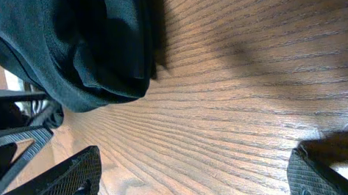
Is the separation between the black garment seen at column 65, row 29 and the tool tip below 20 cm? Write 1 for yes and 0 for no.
1
